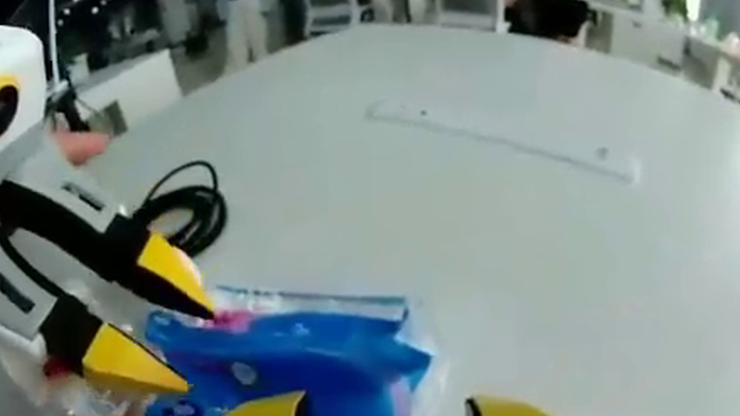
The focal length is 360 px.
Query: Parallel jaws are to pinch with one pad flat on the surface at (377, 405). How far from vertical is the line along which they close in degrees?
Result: 25
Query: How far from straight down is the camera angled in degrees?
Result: 52
